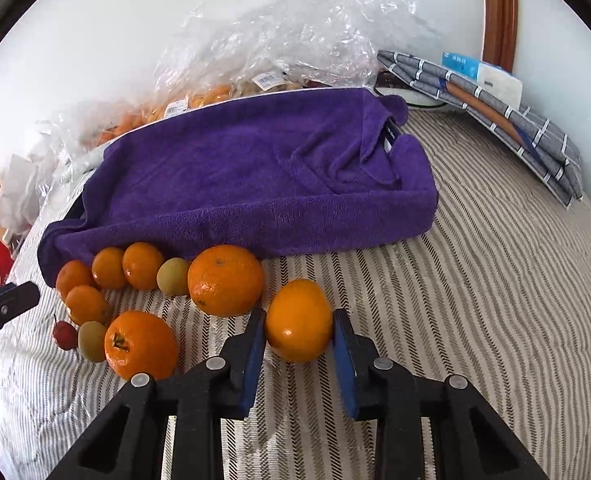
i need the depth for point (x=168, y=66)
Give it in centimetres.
33.7 centimeters
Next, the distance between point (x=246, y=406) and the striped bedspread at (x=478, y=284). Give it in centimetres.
14.6 centimeters
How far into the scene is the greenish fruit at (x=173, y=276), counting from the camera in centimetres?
13.9 centimeters
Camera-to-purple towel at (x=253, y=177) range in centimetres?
21.0 centimeters
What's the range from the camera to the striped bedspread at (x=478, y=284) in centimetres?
12.6 centimeters
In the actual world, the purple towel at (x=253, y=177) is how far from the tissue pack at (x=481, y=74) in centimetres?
34.4 centimeters
